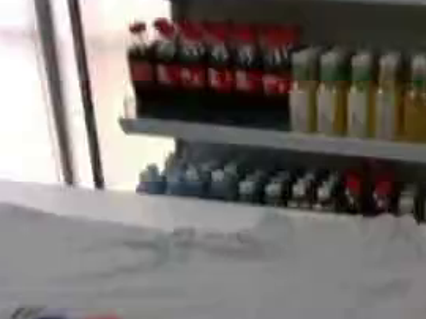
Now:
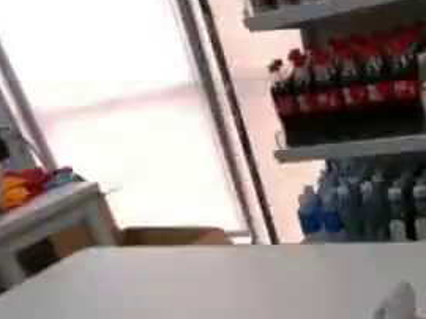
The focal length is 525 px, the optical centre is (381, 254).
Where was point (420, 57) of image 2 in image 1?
[295, 57]
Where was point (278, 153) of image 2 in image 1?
[124, 122]
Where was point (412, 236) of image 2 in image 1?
hidden
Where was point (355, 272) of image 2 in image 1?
[207, 228]
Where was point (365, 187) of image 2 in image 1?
[216, 176]
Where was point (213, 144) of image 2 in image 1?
[43, 102]
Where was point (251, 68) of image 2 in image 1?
[105, 29]
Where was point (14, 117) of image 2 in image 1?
out of view
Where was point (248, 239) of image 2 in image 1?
hidden
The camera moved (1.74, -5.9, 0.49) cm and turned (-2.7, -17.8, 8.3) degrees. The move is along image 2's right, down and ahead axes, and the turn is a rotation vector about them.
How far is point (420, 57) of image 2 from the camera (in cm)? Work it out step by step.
Same point in image 1: (295, 57)
Lens distortion: small
Corrected for the turn = (295, 57) rotated by (2.7, 17.8, -8.3) degrees = (429, 33)
Shift in y = 33 − 57 = -24 px
Pixels from centre = 33 − 254 = -221 px
Depth = (focal length × move down − pixels from centre × move ahead) / shift = (525 × (-5.9) − (-221) × 0.49) / (-24) = (-3097.5 − (-108.29)) / (-24) = -2989.21 / (-24) = 124.6 cm
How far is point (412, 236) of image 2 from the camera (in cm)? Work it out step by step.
Same point in image 1: hidden, so can't triangulate
Depth by eye ≈ 146.3 cm
